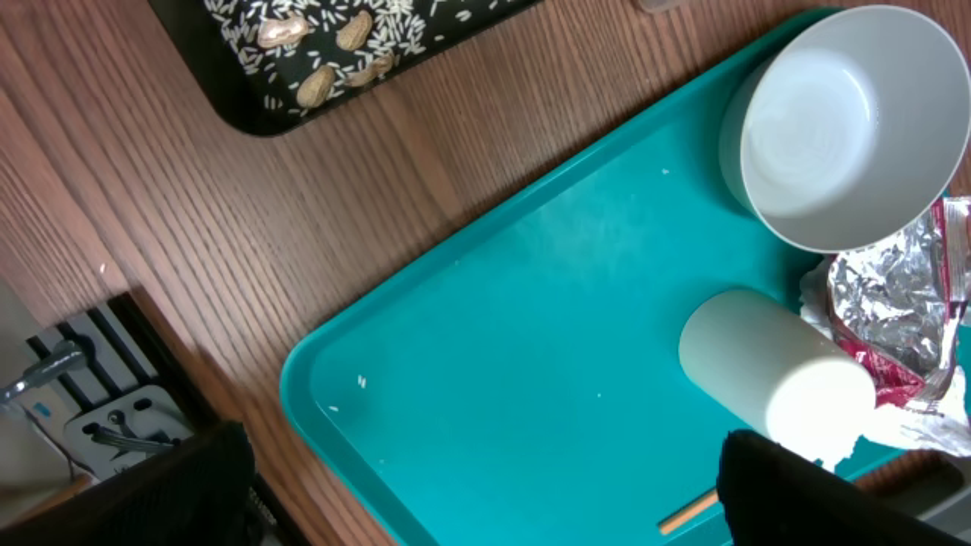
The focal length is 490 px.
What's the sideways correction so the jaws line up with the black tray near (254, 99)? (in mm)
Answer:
left: 126
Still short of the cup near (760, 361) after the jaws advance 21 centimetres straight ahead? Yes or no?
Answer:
no
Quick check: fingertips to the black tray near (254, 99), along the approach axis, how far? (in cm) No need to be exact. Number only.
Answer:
21
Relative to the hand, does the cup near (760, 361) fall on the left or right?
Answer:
right
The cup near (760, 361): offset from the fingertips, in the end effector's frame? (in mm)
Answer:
right: 143, down: 82, forward: 140
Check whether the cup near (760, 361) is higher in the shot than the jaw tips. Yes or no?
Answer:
yes
